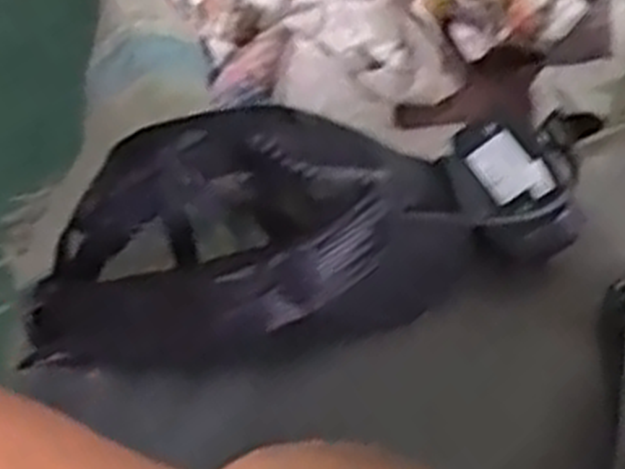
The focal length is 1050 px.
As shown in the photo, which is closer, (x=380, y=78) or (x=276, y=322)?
(x=276, y=322)

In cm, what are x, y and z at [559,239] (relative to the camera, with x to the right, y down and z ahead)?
(13.1, 0.3, 55.4)

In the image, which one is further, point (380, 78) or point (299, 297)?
point (380, 78)

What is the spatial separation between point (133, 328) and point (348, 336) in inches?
4.20

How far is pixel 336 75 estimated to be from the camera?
0.966 m

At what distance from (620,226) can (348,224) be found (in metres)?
0.167

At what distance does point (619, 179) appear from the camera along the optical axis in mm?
612

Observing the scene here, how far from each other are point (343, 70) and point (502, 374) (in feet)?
1.553

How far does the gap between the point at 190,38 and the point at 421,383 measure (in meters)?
0.524

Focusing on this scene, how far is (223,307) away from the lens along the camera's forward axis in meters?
0.522

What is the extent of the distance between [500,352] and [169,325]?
175 millimetres

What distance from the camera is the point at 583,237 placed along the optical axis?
575 millimetres

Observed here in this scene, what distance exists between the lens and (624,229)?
1.908ft

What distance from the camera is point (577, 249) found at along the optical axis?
569 millimetres

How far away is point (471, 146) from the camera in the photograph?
1.955ft

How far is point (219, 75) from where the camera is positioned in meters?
0.989

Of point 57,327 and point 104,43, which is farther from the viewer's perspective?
point 104,43

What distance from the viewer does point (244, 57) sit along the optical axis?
0.997 m

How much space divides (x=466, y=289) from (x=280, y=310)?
0.104m

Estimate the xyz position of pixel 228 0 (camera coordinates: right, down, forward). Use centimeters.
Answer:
(-8.1, -22.5, 101.7)

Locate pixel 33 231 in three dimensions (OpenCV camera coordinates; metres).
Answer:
(-0.262, -0.003, 1.009)
